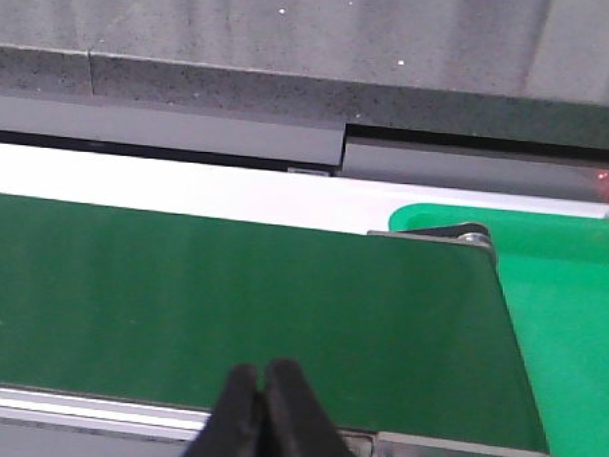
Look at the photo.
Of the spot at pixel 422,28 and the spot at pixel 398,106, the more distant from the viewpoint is the spot at pixel 422,28.
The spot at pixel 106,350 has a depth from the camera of 31.5 centimetres.
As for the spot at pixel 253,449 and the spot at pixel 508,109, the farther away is the spot at pixel 508,109.
